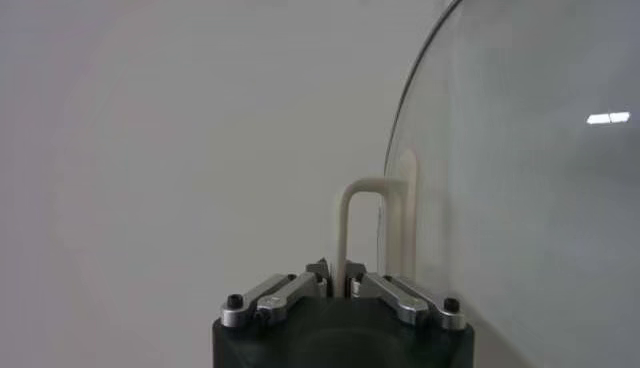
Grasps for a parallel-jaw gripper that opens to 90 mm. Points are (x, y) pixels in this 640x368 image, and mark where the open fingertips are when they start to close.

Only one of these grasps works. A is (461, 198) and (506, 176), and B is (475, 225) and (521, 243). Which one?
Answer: B

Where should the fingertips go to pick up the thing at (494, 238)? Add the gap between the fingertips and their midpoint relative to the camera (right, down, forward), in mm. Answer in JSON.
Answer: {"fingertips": [[471, 230], [519, 212]], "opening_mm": 56, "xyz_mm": [143, 31, 273]}

